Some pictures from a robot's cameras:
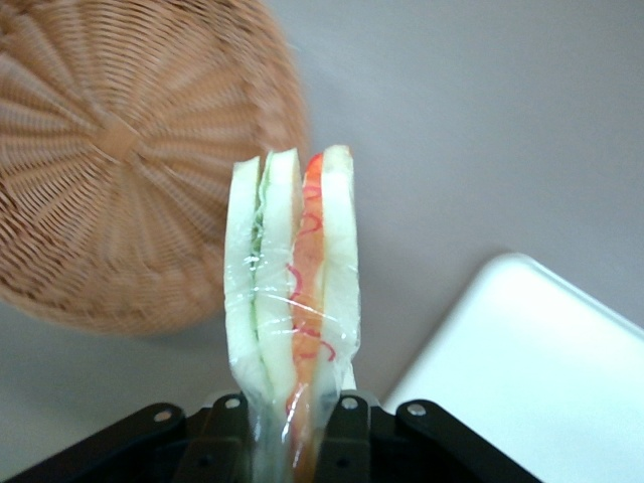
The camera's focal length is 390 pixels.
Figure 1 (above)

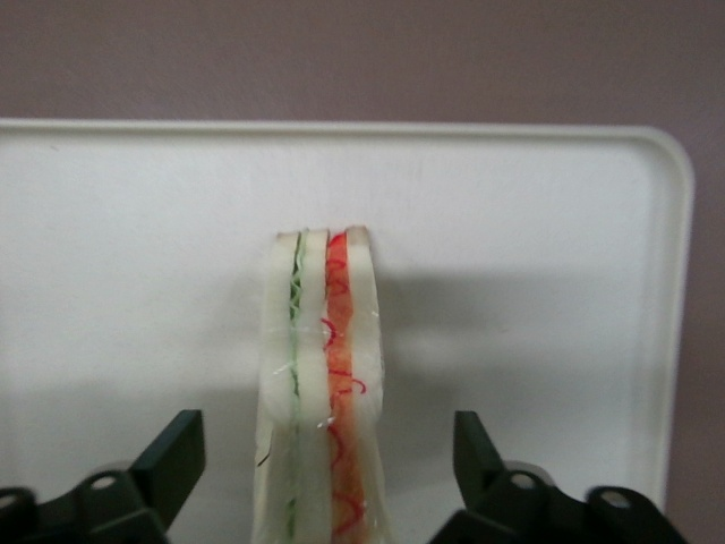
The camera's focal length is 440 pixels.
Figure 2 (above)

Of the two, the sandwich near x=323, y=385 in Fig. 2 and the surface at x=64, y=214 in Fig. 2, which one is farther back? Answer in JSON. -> {"answer": "surface at x=64, y=214 in Fig. 2"}
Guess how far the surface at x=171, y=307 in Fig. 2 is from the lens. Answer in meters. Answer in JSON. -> {"answer_m": 0.223}
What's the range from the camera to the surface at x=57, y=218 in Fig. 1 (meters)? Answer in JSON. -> {"answer_m": 0.326}
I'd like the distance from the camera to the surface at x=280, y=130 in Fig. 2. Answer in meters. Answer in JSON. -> {"answer_m": 0.216}
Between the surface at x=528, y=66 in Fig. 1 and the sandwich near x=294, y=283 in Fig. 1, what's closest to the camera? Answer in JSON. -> {"answer": "sandwich near x=294, y=283 in Fig. 1"}
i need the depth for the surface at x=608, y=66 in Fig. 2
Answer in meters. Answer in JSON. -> {"answer_m": 0.228}
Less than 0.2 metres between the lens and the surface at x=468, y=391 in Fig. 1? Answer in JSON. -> {"answer": false}
